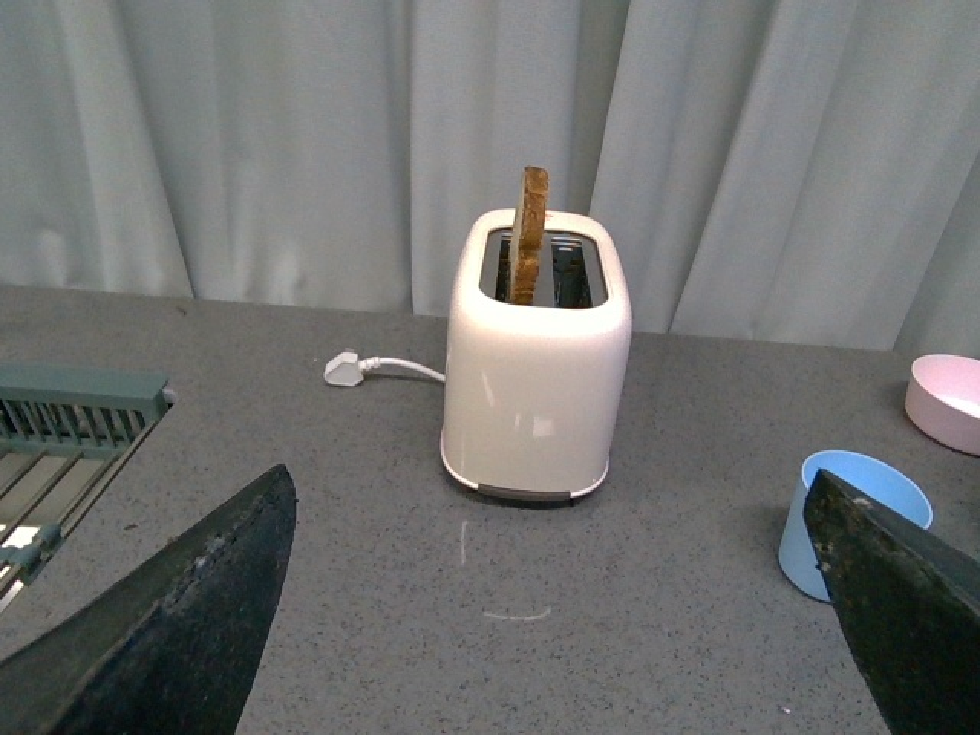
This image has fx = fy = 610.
### In the direction the fingers point, how far is the toaster ahead of the jaws (inches)? Tell me briefly.
10.8 inches ahead.

